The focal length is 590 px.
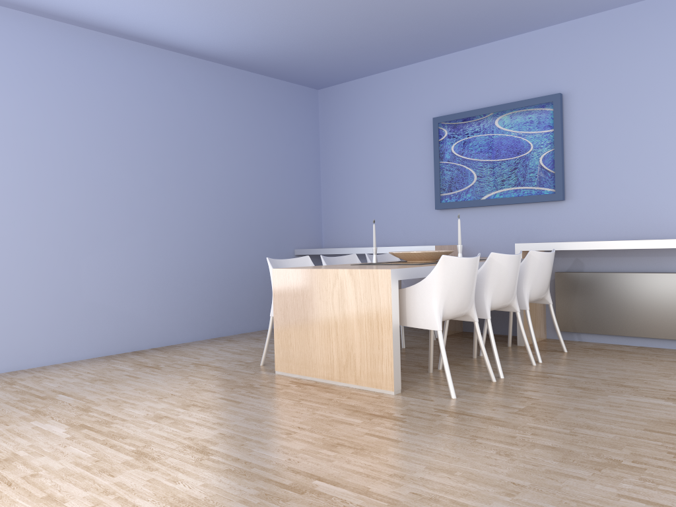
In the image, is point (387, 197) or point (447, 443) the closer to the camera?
point (447, 443)

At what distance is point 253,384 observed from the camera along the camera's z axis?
145 inches

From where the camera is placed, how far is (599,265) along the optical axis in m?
4.81

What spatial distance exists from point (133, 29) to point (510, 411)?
163 inches

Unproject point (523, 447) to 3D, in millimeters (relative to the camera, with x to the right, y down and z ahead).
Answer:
(768, 804, 2430)

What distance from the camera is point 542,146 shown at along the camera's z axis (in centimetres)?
503

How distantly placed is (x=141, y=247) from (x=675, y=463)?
4.27 m

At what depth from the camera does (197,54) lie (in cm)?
549

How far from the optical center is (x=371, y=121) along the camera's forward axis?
6343 mm

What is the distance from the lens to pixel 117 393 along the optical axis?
11.7 feet

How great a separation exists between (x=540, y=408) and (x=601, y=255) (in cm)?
227

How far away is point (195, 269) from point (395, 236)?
208cm

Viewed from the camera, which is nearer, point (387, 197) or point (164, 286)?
point (164, 286)

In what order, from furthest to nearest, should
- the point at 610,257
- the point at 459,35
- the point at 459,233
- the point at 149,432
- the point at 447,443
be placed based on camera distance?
the point at 459,35 → the point at 610,257 → the point at 459,233 → the point at 149,432 → the point at 447,443

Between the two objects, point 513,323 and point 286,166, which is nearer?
point 513,323

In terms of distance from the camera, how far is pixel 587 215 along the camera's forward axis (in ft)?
16.0

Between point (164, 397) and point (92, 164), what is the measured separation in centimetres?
231

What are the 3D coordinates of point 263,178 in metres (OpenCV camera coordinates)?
(-0.79, -0.79, 6.19)

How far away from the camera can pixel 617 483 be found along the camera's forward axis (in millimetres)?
2043

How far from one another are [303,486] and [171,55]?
4463 mm

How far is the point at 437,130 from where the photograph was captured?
225 inches

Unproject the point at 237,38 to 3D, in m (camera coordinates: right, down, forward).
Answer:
(-0.88, -1.88, 5.11)

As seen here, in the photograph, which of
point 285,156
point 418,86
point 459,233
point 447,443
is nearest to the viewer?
point 447,443
